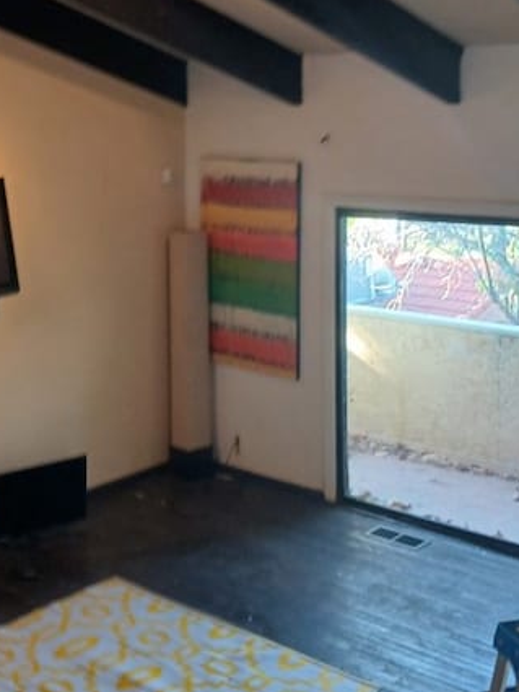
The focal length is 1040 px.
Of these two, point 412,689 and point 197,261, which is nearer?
point 412,689

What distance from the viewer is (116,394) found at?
252 inches

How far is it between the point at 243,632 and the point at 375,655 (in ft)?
1.90

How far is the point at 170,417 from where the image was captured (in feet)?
22.2

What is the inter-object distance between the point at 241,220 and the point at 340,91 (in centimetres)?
105

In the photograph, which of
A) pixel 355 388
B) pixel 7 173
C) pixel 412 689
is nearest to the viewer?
pixel 412 689

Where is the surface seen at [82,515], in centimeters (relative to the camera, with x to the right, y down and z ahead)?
(-100, 95, 600)

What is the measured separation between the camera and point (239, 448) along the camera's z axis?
675 cm

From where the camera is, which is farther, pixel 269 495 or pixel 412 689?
pixel 269 495

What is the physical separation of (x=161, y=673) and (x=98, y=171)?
2.87 metres

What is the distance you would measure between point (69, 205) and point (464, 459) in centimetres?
281

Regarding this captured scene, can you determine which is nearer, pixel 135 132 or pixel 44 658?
pixel 44 658

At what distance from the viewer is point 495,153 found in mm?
5331

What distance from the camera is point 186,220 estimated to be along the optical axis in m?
6.70

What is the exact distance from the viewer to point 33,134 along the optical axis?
561 centimetres

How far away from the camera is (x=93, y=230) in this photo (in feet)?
19.9

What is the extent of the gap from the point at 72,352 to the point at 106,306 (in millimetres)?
360

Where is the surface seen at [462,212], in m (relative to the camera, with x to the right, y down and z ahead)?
(1.07, -0.70, 5.52)

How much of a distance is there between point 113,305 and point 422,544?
2.21 metres

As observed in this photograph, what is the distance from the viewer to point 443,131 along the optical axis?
5.50 metres

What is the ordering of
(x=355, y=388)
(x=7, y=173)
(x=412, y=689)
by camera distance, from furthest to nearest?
(x=355, y=388) → (x=7, y=173) → (x=412, y=689)

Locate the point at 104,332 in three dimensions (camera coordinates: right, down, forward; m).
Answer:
(-0.93, -0.08, 6.26)

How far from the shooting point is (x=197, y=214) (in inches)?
262
